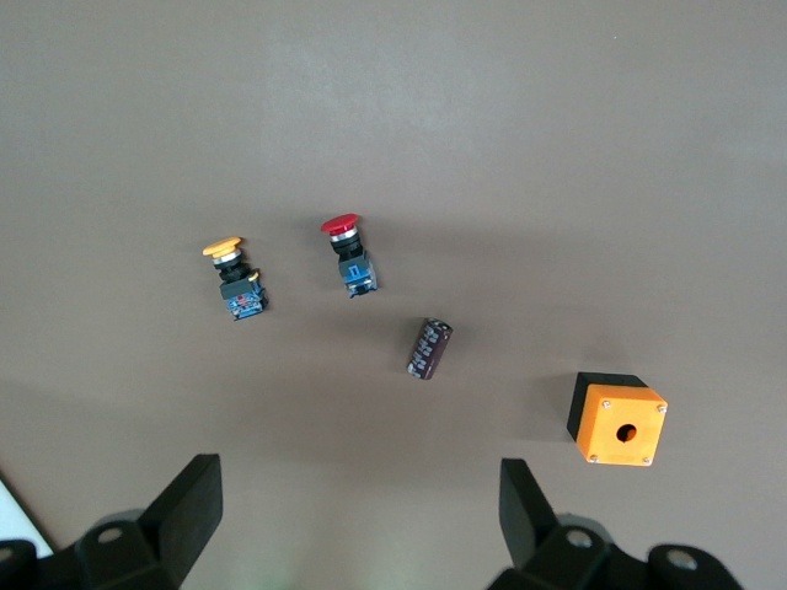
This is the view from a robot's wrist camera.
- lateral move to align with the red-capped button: Left by 0.041 m.
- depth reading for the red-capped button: 0.460 m.
